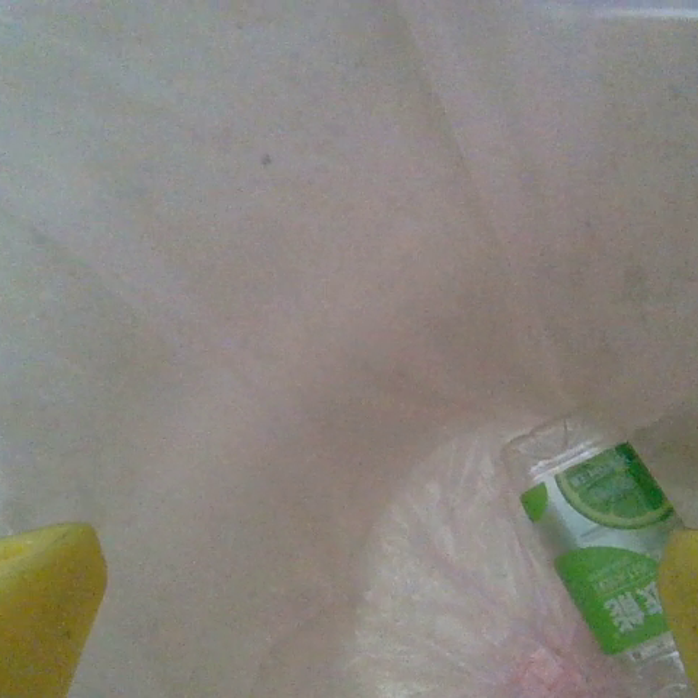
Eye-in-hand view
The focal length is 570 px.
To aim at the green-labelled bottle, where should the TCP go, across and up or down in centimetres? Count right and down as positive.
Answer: (+9.4, +11.2)
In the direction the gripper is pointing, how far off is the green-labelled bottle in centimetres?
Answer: 10.2
